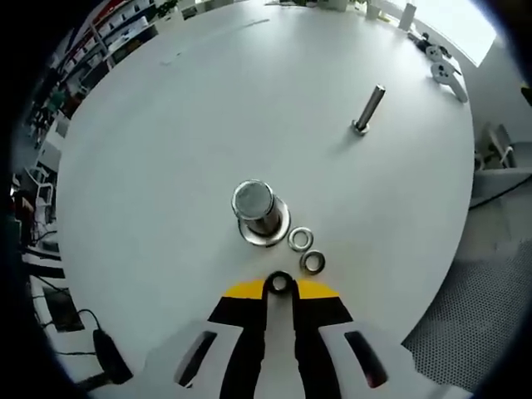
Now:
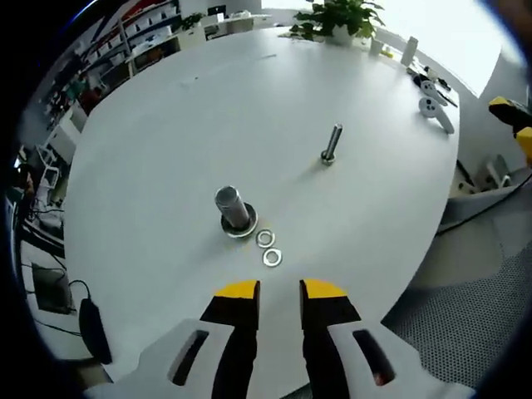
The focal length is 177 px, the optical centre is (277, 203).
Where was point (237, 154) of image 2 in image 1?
[244, 129]
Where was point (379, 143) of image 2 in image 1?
[404, 110]
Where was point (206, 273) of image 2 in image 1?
hidden
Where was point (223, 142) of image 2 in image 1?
[223, 117]
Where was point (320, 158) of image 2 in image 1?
[351, 127]
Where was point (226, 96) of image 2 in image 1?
[218, 65]
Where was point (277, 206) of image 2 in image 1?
[310, 192]
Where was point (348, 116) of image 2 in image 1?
[366, 80]
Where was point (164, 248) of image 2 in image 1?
[168, 267]
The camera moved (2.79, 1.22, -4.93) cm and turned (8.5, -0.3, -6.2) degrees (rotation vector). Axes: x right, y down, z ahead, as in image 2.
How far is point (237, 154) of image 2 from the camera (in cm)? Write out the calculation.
In image 1: (244, 129)
Lens distortion: too large to triangulate
Depth ≈ 22.5 cm
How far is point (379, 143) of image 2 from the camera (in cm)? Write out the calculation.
In image 1: (404, 110)
Lens distortion: too large to triangulate
Depth ≈ 24.2 cm
